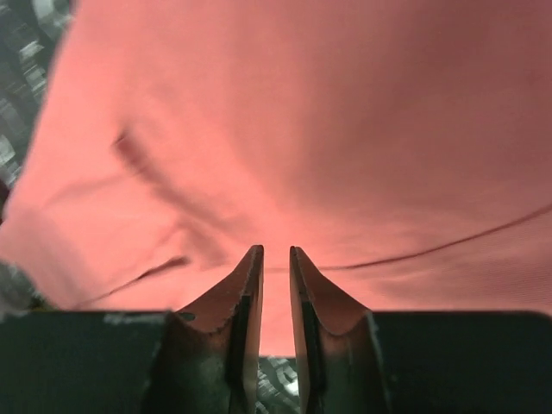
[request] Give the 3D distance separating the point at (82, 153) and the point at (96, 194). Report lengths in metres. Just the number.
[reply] 0.037
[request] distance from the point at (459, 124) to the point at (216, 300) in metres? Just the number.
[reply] 0.106
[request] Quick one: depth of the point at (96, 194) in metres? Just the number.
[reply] 0.272
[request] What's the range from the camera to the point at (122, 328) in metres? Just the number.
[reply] 0.033
